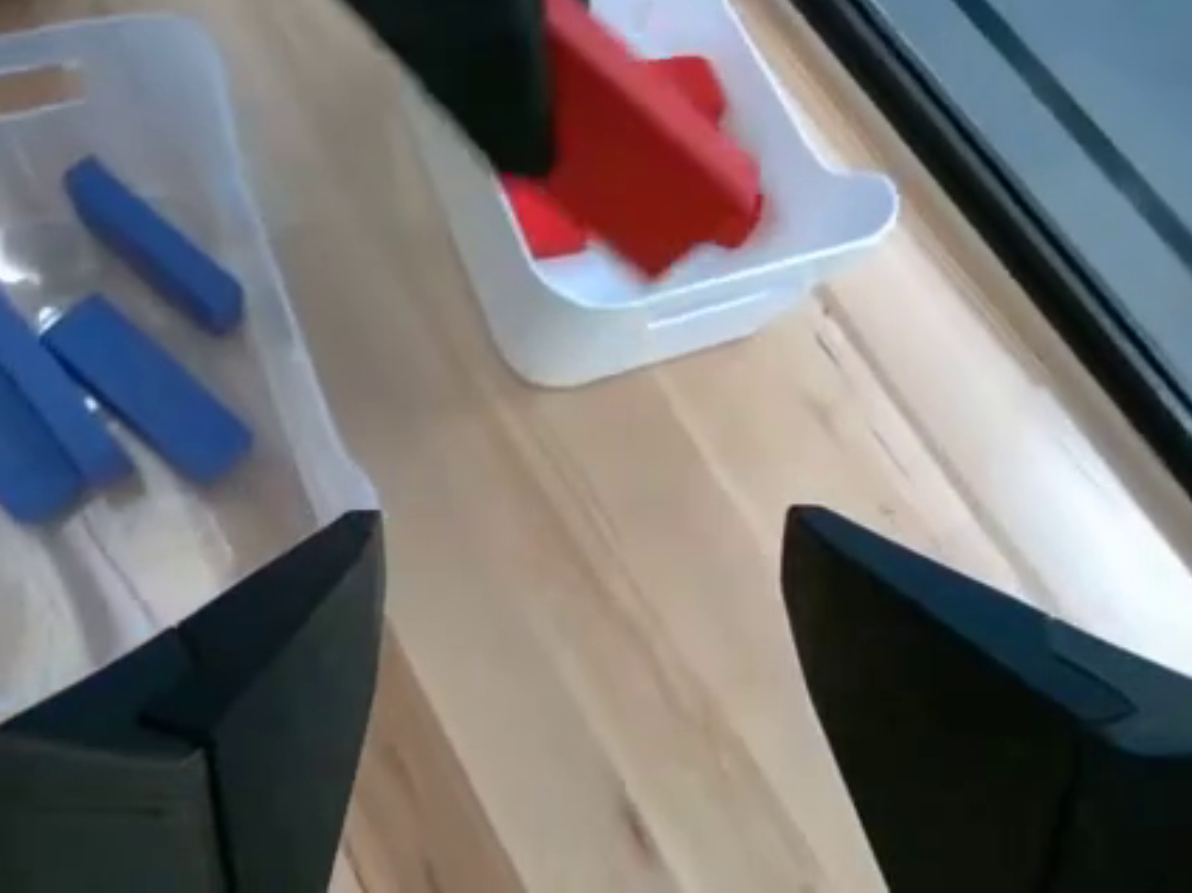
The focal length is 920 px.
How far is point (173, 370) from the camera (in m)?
0.310
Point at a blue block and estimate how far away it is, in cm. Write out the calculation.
Pixel: (116, 215)
Endpoints: (68, 174), (239, 322)
Apparent size = √((239 − 68)² + (322 − 174)²) = 226 px
Actual size ≈ 8.1 cm
Distance from the camera = focal length × actual size ÷ apparent size = 920 × 8.1 ÷ 226 = 33.0 cm
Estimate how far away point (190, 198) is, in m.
0.358
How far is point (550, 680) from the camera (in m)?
0.310
